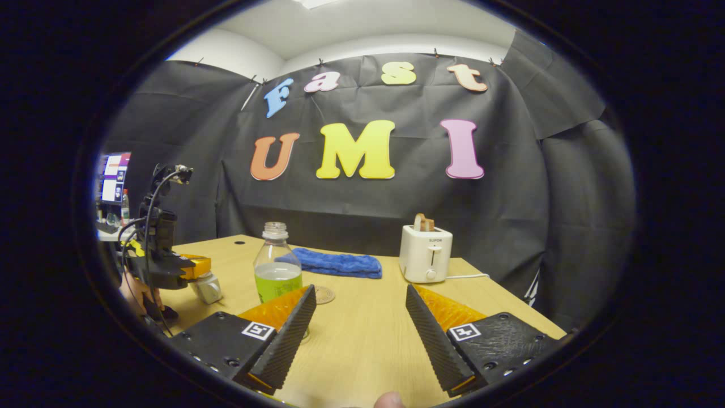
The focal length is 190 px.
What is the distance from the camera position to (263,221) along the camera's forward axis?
862 mm

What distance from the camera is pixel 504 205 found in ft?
1.86

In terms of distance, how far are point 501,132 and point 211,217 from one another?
1714 millimetres

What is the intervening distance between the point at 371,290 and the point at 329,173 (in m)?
0.58

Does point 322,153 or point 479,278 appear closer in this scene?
point 479,278

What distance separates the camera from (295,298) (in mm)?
114

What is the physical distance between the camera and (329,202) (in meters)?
0.77

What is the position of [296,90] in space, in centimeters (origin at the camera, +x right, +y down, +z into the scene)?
(-47.3, -92.9, 94.0)

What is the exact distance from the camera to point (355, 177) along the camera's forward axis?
2.484ft

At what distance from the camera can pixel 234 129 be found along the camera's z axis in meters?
1.02

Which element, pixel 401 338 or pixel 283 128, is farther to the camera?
pixel 283 128

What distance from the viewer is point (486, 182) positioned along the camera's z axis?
59.3 cm

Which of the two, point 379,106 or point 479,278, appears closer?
point 479,278

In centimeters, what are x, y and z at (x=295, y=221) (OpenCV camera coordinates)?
(-32.6, 6.6, 81.0)

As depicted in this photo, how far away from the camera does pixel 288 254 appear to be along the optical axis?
19.6 cm

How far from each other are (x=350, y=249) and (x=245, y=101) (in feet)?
5.43

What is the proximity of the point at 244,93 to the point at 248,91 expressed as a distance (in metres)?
0.05

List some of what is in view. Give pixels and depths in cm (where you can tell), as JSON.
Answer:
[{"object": "water bottle", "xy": [276, 266]}, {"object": "white toaster", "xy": [426, 255], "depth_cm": 44.4}]
